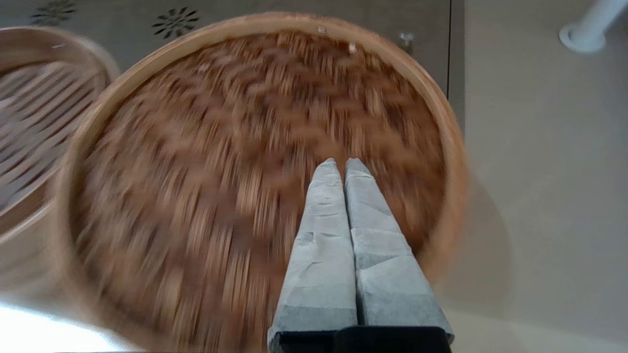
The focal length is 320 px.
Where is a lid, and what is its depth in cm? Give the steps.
Location: (235, 171)
Opposite edges: (55, 263), (447, 101)
Size in pixels = √((447 − 55)² + (263 − 101)²) = 424 px
Actual size ≈ 26.4 cm
Distance from the camera = focal length × actual size ÷ size in pixels = 320 × 26.4 ÷ 424 = 19.9 cm
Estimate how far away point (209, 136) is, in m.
0.22
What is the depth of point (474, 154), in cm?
38.7
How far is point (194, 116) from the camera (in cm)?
22.7
